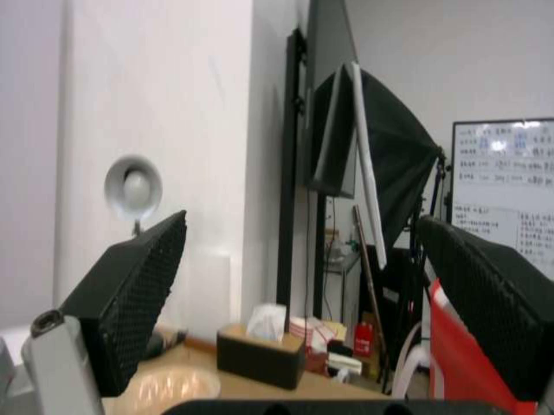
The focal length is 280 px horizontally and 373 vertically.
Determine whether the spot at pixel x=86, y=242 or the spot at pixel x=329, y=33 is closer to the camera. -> The spot at pixel x=329, y=33 is the nearer one.
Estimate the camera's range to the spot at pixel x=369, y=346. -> Depth: 2.43m.
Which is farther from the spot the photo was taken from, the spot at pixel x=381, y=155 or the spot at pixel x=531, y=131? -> The spot at pixel x=531, y=131 is farther.
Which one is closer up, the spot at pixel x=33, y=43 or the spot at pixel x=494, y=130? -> Closer: the spot at pixel x=33, y=43
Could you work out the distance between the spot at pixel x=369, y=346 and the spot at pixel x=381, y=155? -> Somewhere around 1.65m.
